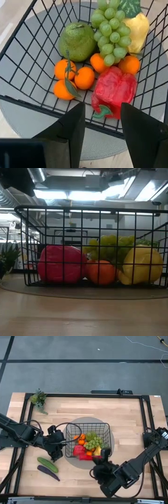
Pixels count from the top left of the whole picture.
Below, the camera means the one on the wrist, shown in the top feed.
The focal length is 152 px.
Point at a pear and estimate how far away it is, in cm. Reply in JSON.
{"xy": [76, 41], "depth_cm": 28.4}
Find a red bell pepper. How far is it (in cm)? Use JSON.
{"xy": [115, 91], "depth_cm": 24.9}
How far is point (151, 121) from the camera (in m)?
0.07
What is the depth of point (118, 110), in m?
0.25
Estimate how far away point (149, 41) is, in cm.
37.0
